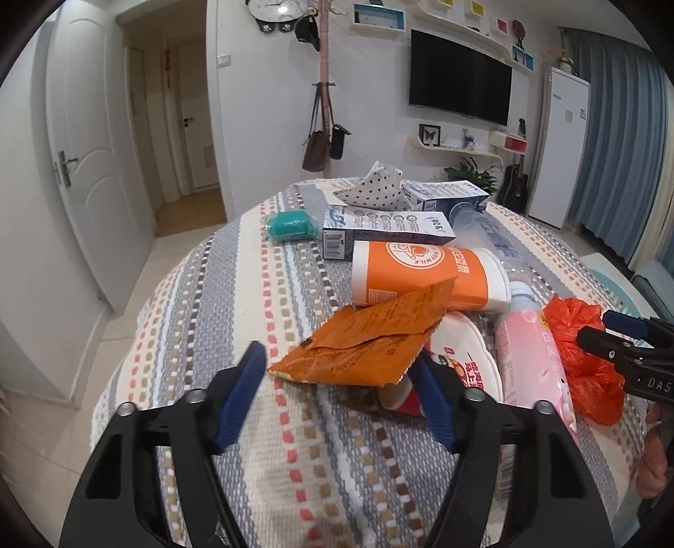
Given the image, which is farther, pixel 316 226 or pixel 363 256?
pixel 316 226

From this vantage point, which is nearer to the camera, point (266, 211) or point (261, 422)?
point (261, 422)

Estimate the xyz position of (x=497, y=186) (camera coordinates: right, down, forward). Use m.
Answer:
(1.600, -0.928, 2.117)

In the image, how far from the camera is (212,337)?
18.4cm

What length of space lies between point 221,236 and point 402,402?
27.3 centimetres

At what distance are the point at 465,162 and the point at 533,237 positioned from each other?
1.966 meters

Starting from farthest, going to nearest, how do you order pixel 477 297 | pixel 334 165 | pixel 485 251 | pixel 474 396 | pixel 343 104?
pixel 334 165, pixel 343 104, pixel 485 251, pixel 477 297, pixel 474 396

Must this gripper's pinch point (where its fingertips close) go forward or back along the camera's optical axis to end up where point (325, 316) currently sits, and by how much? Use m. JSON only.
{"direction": "forward", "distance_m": 0.073}

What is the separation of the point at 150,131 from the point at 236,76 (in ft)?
6.050

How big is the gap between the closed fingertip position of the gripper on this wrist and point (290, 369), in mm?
41

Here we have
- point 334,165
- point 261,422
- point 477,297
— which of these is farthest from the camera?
point 334,165

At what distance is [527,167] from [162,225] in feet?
12.340

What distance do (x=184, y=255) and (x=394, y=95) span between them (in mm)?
1879

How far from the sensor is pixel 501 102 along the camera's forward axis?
4.957 feet

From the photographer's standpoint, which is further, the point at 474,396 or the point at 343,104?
the point at 343,104

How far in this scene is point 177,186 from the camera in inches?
101.46

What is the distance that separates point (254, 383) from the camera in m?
0.096

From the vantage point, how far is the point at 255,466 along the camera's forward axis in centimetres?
11.2

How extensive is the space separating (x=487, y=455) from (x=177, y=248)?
210.7cm

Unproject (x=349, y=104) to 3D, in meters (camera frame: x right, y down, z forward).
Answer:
(0.073, -1.166, 1.448)

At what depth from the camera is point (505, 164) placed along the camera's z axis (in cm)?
198.2

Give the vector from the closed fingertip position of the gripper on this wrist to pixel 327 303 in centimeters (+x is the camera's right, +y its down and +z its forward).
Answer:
(-0.9, -1.4, 8.4)

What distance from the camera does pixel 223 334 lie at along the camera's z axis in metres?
0.187

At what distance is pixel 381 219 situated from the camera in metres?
0.254

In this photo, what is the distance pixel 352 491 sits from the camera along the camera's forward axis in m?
0.104

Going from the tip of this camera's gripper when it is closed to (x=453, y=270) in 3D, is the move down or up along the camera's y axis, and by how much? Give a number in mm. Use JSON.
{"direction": "up", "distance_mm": 41}

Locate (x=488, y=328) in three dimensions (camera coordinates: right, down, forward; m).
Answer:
(0.117, 0.039, 0.174)
